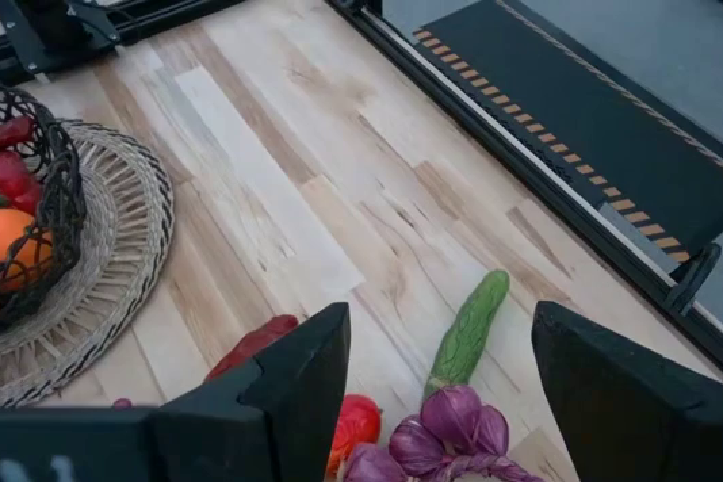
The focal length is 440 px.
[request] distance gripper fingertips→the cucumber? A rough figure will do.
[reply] I'd put it at 12 inches.
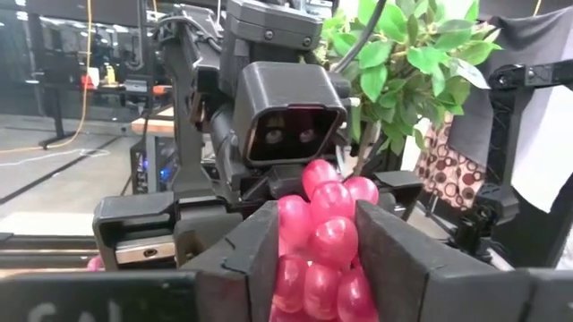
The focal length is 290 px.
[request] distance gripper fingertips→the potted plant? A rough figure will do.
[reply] I'd put it at 8 inches.
